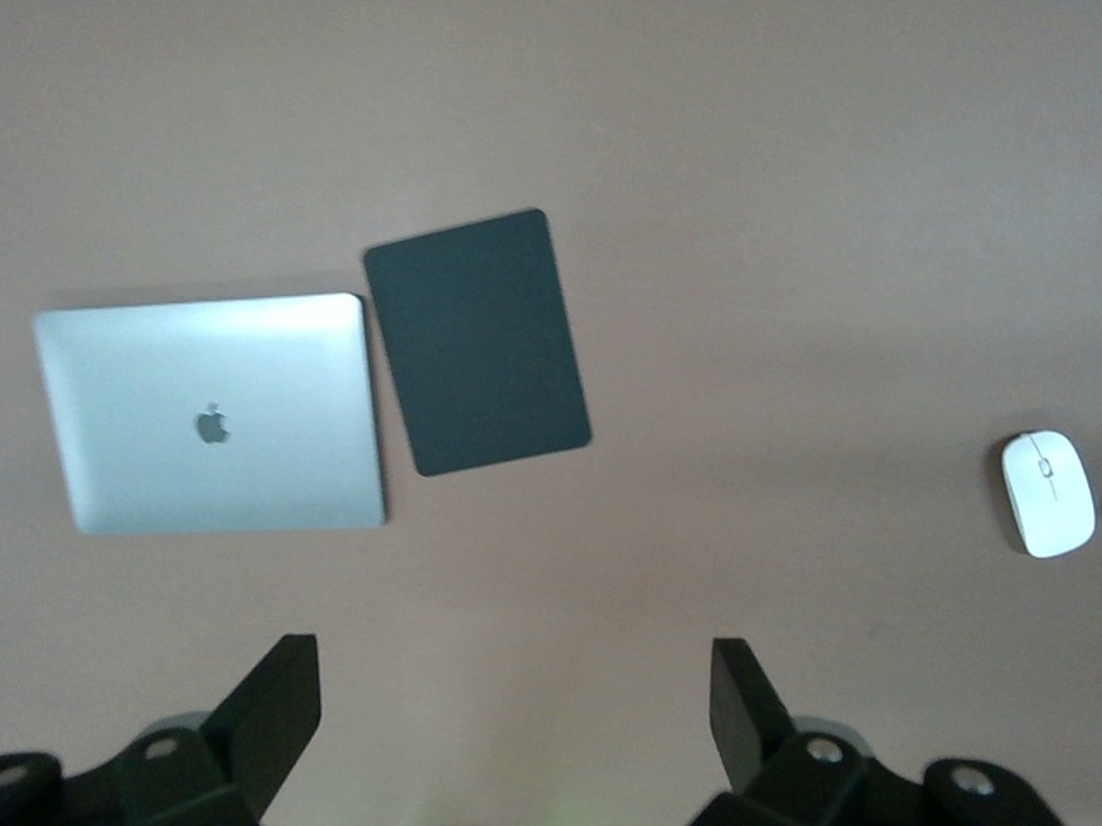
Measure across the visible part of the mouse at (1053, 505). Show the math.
Real size ~ 10.9 cm
Endpoints: (1033, 432), (1066, 552)
Apparent size = sqrt((1066 - 1033)**2 + (552 - 432)**2) = 124 px
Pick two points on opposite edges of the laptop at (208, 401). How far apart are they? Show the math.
Real size ~ 21.1 cm
Endpoints: (202, 303), (216, 530)
Apparent size = sqrt((216 - 202)**2 + (530 - 303)**2) = 227 px
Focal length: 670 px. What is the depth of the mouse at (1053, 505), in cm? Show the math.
Depth = focal length * real size / apparent size = 670 * 10.9 / 124 = 58.9 cm
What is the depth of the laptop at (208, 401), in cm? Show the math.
Depth = focal length * real size / apparent size = 670 * 21.1 / 227 = 62.3 cm
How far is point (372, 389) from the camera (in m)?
0.597
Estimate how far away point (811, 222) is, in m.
0.545
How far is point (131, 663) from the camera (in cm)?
67.1
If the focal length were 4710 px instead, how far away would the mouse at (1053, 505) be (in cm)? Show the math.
Depth = focal length * real size / apparent size = 4710 * 10.9 / 124 = 414.0 cm
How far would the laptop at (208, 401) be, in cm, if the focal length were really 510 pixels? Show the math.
Depth = focal length * real size / apparent size = 510 * 21.1 / 227 = 47.4 cm
